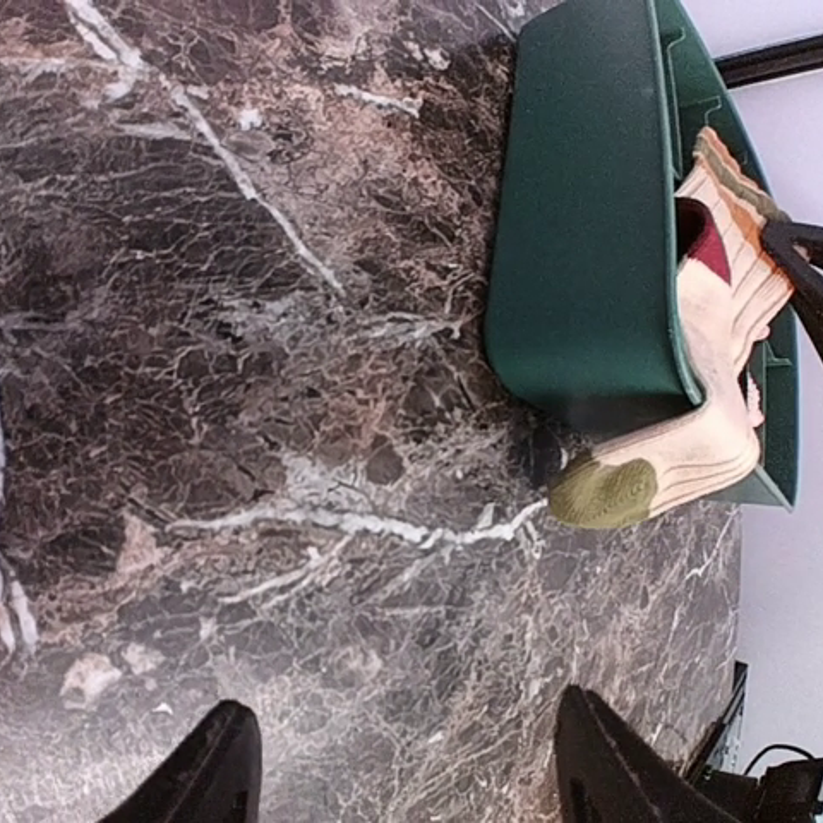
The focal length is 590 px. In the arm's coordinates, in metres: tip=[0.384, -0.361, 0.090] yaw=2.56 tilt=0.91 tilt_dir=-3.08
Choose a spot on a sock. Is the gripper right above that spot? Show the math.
Sock: at (719, 345)
Spot straight below the gripper: (202, 630)
Error right in the picture ≈ 0.171 m
Error up in the picture ≈ 0.086 m
Picture right, in the arm's axes = (cos(yaw), sin(yaw)) = (cos(2.56), sin(2.56)) = (-0.836, 0.549)
Picture up, in the arm's axes = (-sin(yaw), cos(yaw)) = (-0.549, -0.836)
Move = error right * picture right + error up * picture up = 0.171 * (-0.836, 0.549) + 0.086 * (-0.549, -0.836) = (-0.190, 0.022) m
Target = tip + move = (0.384, -0.361) + (-0.190, 0.022) = (0.194, -0.339) m
Distance to move = sqrt((-0.190)^2 + 0.022^2) = 0.191 m
Lined up (within 0.02 m)? 0.191 >= 0.02, so no
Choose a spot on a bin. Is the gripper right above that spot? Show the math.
Bin: at (582, 223)
Spot straight below the gripper: (202, 630)
Error right in the picture ≈ 0.114 m
Error up in the picture ≈ 0.127 m
Picture right, in the arm's axes = (cos(yaw), sin(yaw)) = (cos(2.56), sin(2.56)) = (-0.836, 0.549)
Picture up, in the arm's axes = (-sin(yaw), cos(yaw)) = (-0.549, -0.836)
Move = error right * picture right + error up * picture up = 0.114 * (-0.836, 0.549) + 0.127 * (-0.549, -0.836) = (-0.165, -0.044) m
Target = tip + move = (0.384, -0.361) + (-0.165, -0.044) = (0.219, -0.405) m
Distance to move = sqrt((-0.165)^2 + (-0.044)^2) = 0.171 m
Lined up (within 0.02 m)? 0.171 >= 0.02, so no
